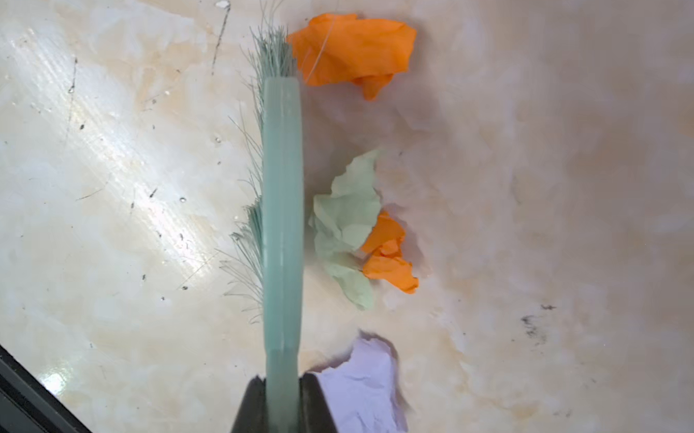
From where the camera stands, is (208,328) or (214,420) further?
(214,420)

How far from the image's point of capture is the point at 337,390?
247 mm

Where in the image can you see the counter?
(15, 89)

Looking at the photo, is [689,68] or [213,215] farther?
[689,68]

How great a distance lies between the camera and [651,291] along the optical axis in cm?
27.4

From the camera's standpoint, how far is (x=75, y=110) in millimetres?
163

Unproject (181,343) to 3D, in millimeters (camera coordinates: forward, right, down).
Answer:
(218, -110, 79)

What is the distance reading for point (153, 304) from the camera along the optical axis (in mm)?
206

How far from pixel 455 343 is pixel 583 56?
0.582 ft

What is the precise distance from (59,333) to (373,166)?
22.2 centimetres

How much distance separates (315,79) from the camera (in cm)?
17.2

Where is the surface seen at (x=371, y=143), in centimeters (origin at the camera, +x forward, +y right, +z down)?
(20.3, 1.2, -4.0)

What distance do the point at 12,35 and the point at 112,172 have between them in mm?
80

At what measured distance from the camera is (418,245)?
0.230m

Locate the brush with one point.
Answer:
(282, 170)

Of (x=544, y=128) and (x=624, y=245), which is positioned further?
(x=624, y=245)

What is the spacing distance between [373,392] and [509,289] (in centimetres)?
10.9

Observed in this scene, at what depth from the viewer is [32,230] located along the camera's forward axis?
177 millimetres

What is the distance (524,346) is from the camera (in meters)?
0.270
